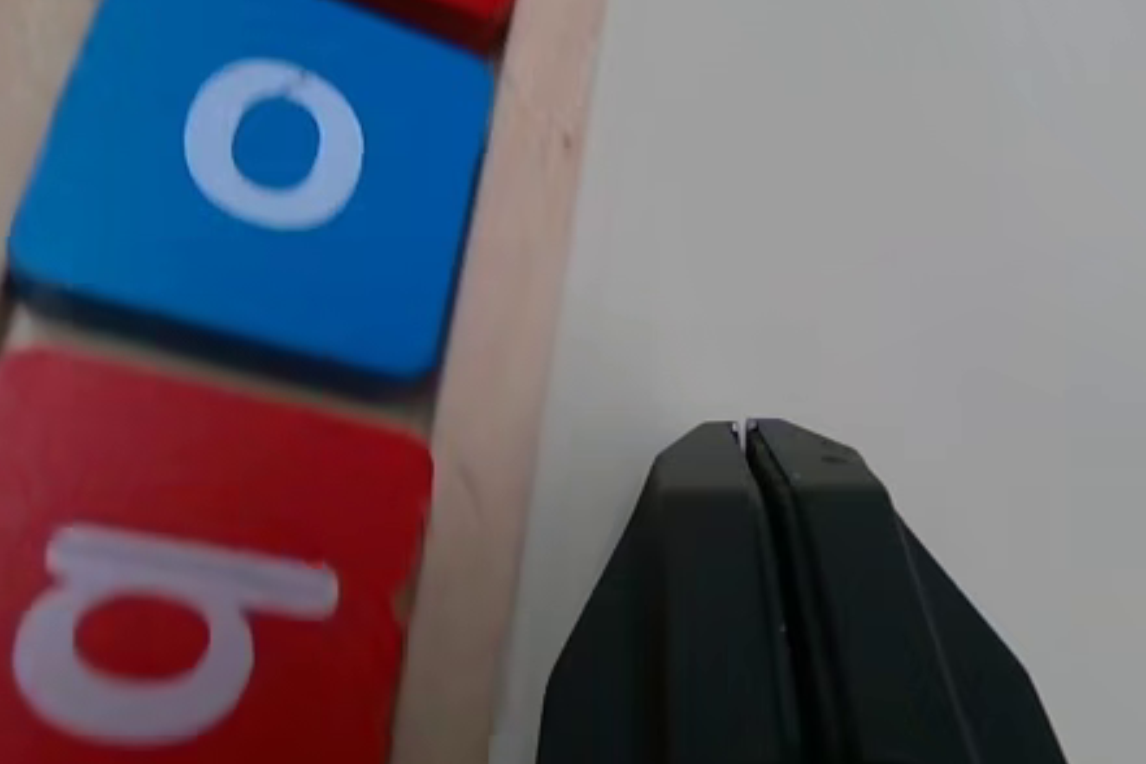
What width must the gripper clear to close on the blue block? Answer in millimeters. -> 34 mm
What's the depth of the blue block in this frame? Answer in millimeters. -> 87 mm
